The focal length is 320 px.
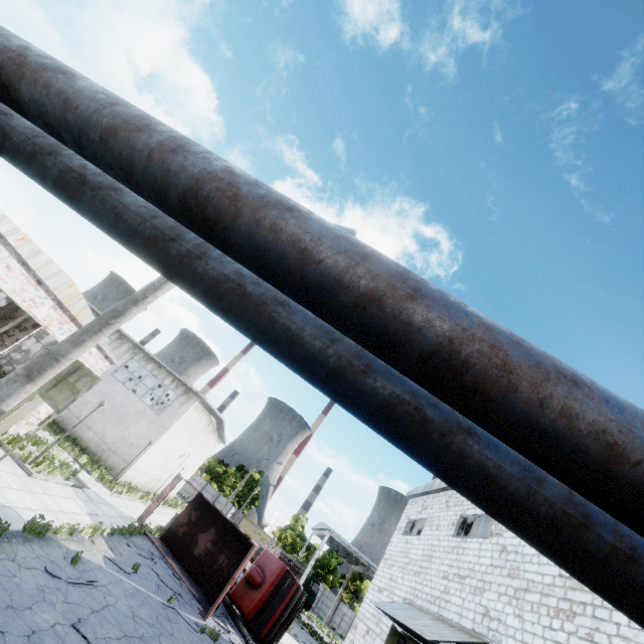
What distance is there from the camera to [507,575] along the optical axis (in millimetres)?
10344

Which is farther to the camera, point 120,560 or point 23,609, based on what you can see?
point 120,560

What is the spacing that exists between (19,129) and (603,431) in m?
5.87

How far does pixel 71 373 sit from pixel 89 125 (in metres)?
14.2

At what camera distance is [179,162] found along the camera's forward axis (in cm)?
216

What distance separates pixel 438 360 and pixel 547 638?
36.0ft

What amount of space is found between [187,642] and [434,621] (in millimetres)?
8392

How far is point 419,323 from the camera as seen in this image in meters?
1.78

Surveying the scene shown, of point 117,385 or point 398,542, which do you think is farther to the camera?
point 117,385

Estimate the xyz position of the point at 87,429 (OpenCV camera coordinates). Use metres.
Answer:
(-17.57, 8.01, 24.08)

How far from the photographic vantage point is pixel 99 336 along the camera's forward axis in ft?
20.0

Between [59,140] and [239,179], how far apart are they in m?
1.74

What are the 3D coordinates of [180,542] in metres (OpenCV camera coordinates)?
(-7.86, 12.28, 17.91)

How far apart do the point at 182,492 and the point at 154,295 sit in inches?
2172

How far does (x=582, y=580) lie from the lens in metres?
2.35

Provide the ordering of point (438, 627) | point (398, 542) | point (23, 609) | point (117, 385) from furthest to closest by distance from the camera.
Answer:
point (117, 385), point (398, 542), point (438, 627), point (23, 609)

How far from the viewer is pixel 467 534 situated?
20203mm

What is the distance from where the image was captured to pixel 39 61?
8.29ft

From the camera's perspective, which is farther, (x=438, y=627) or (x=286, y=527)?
(x=286, y=527)

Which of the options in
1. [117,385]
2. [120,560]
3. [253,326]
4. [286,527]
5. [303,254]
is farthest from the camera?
[286,527]

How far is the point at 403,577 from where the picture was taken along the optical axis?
650 inches

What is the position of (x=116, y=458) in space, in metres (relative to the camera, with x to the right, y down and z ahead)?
(-14.93, 9.89, 23.36)

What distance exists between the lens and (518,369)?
65.9 inches
